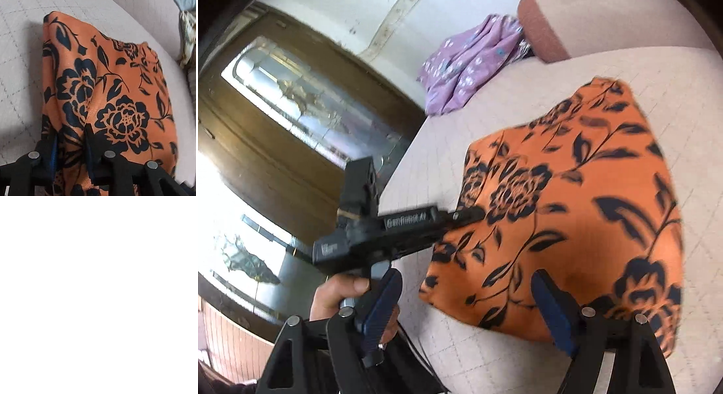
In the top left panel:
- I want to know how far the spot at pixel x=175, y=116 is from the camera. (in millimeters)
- around 409 millimeters
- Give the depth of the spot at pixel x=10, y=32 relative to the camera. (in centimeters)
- around 13.7 centimeters
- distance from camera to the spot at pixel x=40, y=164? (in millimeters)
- around 71 millimeters
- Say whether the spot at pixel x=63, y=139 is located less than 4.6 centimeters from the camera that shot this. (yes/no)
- no
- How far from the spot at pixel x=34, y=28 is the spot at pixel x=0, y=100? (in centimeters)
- around 11.2 centimeters
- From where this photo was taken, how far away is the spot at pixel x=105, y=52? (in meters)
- around 0.179 meters
